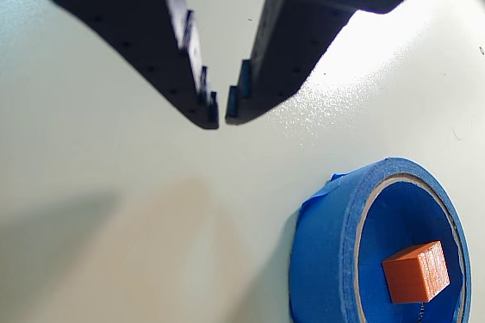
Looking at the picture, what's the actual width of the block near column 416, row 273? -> around 15 mm
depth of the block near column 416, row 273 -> around 179 mm
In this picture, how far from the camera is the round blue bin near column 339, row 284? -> around 158 mm
